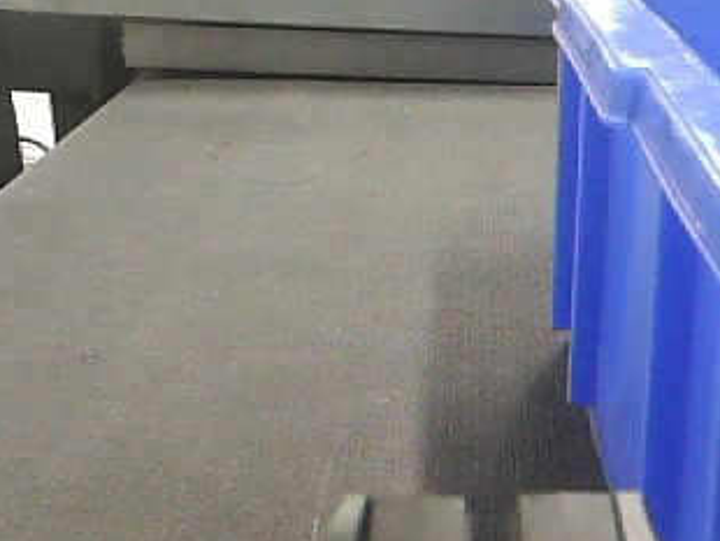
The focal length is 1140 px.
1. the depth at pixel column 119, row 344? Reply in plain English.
The camera is 0.524 m from pixel column 119, row 344.
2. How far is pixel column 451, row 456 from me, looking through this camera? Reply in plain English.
0.429 m from the camera.
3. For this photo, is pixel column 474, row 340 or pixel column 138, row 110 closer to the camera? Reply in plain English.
That would be pixel column 474, row 340.
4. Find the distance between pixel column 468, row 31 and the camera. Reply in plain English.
Looks like 0.953 m.
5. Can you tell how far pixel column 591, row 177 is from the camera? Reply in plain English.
I'd say 0.366 m.
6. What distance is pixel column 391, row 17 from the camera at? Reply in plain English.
About 0.949 m from the camera.
